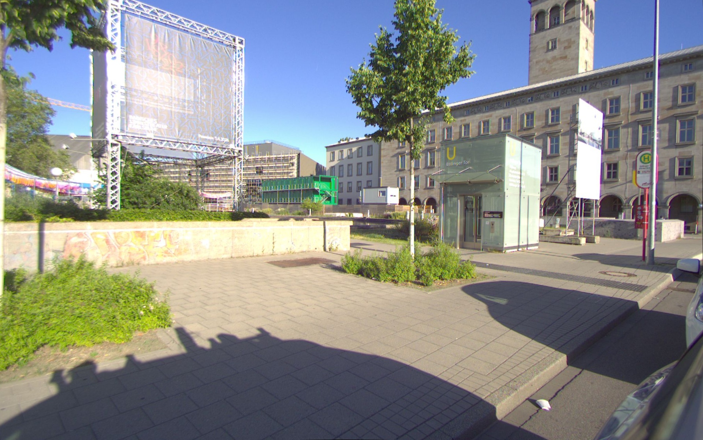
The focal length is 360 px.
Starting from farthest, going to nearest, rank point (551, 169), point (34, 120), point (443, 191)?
1. point (34, 120)
2. point (551, 169)
3. point (443, 191)

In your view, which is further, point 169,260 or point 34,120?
point 34,120

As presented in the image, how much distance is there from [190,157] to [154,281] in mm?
15358

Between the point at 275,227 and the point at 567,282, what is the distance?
284 inches

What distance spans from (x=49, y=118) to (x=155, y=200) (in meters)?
63.4

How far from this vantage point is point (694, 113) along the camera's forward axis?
42.0 meters

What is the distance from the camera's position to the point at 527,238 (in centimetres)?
1446

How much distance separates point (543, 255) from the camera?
12443mm

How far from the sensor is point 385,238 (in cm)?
1713

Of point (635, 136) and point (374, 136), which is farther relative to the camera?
point (635, 136)

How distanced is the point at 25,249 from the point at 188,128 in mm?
9244

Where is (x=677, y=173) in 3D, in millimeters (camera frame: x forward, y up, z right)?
(43046, 4765, 39203)

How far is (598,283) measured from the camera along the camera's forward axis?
24.6 feet

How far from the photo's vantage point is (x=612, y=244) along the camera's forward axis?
59.0 ft

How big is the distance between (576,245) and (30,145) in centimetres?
7286

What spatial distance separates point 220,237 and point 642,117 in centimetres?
5530

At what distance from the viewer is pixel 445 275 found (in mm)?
7565

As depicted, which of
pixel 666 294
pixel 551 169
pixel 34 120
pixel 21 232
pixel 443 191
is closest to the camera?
pixel 21 232

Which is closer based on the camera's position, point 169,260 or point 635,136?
point 169,260

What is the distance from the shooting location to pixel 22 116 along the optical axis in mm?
57876

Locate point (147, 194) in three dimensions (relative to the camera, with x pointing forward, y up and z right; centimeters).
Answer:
(1532, 87, -839)

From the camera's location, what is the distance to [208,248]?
9.04m

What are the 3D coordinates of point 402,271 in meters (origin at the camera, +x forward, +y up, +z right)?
(7.22, -1.07, 1.10)
